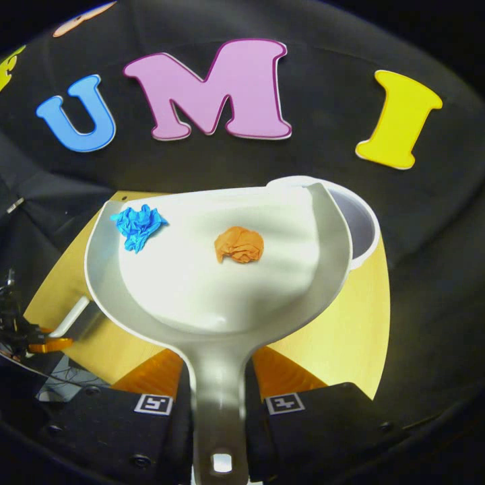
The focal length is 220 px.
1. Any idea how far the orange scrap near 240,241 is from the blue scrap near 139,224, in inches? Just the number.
3.7
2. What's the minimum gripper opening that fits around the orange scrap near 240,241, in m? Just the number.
0.041
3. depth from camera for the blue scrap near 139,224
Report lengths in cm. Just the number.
19.1
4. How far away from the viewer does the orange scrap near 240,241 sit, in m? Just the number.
0.180
